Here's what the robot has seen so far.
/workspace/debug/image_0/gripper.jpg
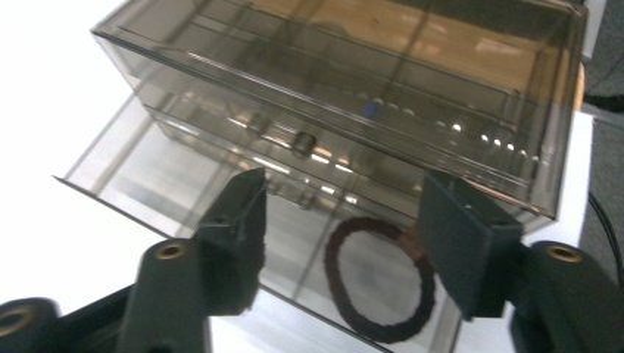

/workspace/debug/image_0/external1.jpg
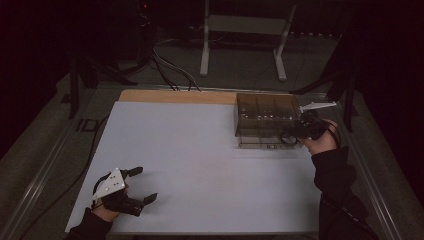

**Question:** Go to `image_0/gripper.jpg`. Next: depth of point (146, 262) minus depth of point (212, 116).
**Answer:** -127 millimetres.

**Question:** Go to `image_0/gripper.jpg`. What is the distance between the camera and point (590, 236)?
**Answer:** 869 millimetres.

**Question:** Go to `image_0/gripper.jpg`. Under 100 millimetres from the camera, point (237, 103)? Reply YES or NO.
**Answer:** NO.

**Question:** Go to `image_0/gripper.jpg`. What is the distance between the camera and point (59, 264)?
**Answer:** 218 millimetres.

